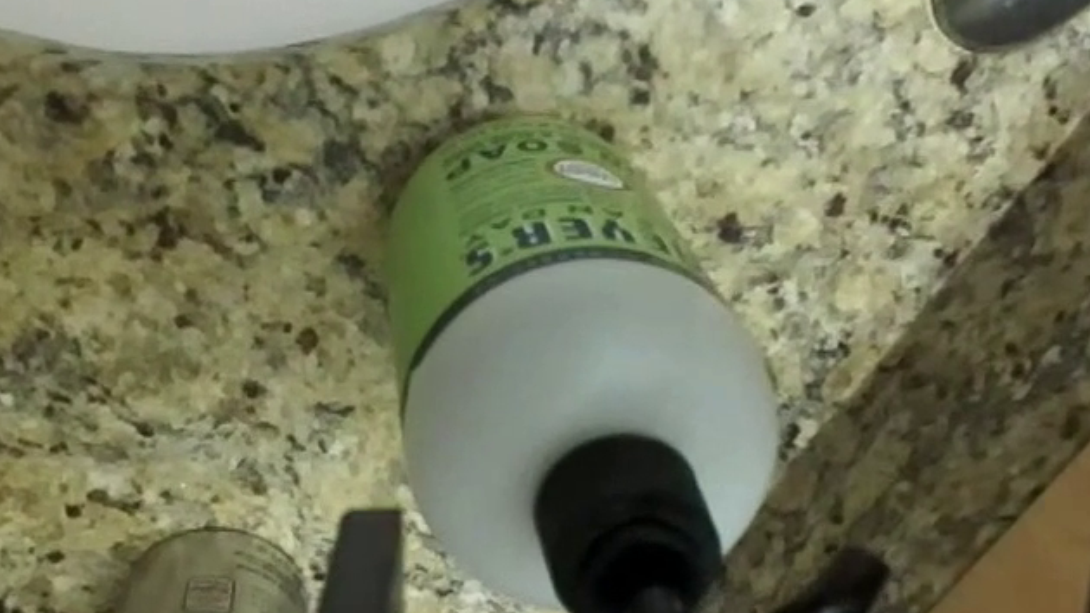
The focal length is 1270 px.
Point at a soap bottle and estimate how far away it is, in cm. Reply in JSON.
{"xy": [583, 385], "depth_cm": 20.1}
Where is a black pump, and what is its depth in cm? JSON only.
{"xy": [623, 518], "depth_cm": 18.8}
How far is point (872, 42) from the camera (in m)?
0.309
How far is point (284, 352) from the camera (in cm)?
33.0
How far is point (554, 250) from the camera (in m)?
0.221
